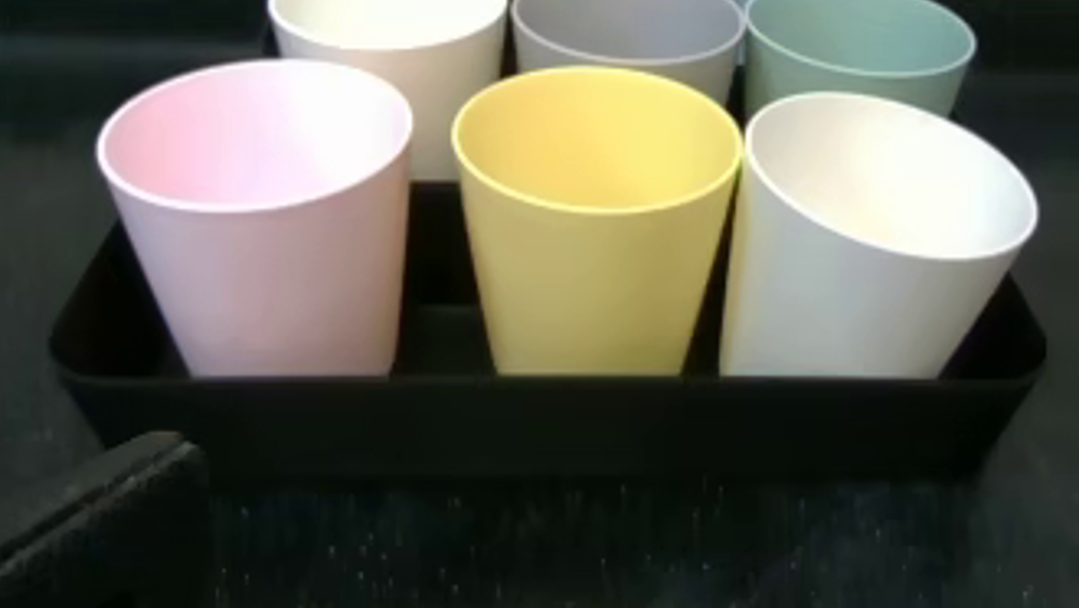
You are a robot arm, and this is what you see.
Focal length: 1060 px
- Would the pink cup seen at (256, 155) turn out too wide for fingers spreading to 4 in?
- no
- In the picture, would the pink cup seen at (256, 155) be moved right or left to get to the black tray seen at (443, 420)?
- right
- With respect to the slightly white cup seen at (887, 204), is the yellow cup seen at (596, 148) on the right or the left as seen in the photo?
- left
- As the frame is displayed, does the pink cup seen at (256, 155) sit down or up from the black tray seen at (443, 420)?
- up
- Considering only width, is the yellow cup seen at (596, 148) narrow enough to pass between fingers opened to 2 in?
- no
